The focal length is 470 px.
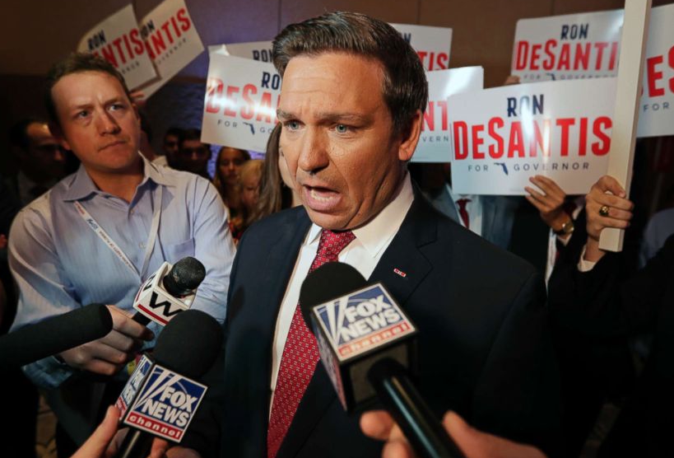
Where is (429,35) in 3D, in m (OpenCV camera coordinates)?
(0.66, -1.37, 3.30)

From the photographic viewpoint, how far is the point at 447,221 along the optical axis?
1.25 m

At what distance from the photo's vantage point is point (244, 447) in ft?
3.92

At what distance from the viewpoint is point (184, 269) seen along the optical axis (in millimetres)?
1086

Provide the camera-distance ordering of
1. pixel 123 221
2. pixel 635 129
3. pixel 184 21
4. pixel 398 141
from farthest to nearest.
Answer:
1. pixel 184 21
2. pixel 123 221
3. pixel 635 129
4. pixel 398 141

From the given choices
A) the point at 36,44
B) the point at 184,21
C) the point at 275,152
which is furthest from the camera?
the point at 36,44

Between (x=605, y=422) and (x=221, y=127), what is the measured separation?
3285 mm

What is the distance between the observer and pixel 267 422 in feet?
3.83

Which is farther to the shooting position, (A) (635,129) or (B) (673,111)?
(B) (673,111)

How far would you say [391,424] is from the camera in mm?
603

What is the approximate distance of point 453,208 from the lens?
9.29 ft

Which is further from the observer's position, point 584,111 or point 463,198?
point 463,198

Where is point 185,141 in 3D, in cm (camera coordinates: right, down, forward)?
(-138, -80, 426)

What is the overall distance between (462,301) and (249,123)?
2.30m

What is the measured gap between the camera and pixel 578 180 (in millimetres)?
1981

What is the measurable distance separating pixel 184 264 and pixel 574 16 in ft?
12.4

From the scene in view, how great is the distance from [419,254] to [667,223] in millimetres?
2373

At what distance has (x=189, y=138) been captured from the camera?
4.25m

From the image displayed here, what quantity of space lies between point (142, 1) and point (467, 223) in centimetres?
453

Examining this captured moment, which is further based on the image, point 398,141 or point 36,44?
point 36,44

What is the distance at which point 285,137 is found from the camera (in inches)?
45.2

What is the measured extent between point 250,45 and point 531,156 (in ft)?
8.71

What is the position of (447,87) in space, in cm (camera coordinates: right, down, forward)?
(58, -75, 247)
